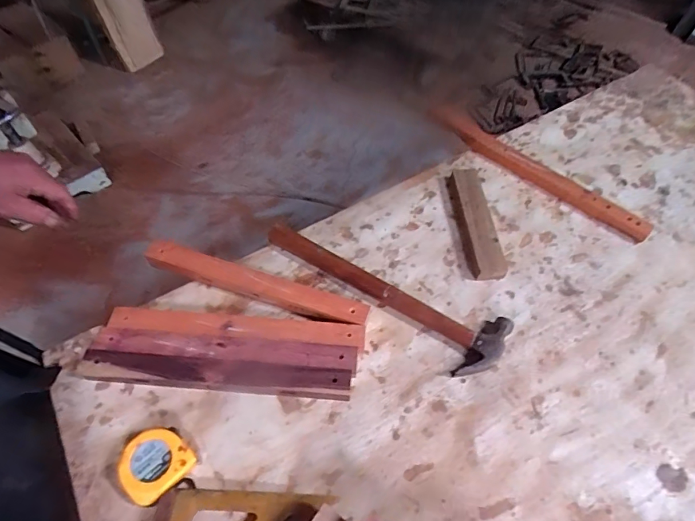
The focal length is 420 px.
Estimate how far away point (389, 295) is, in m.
0.585
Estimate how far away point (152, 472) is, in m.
0.448
